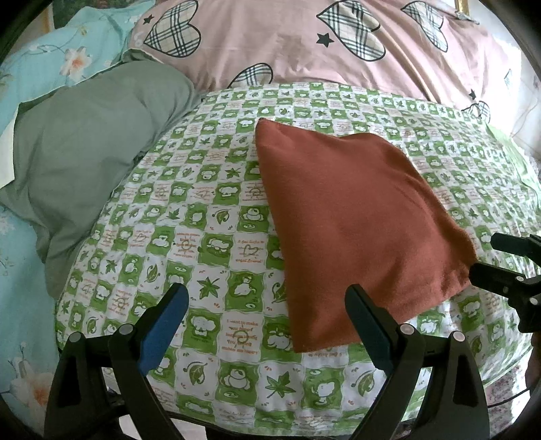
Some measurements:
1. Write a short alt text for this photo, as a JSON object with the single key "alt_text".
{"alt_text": "A rust-brown piece of fabric lies on a green-and-white checked sheet, with black gripper parts at the edges of the view."}
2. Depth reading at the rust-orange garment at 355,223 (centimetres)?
~19.9cm.
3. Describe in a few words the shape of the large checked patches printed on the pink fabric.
Heart-shaped
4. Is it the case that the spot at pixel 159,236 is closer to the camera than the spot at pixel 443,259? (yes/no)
No.
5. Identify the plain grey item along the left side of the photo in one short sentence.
It is a piece of grey fabric, possibly a pillow or folded cloth.
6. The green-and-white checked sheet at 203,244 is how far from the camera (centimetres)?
~24.9cm.
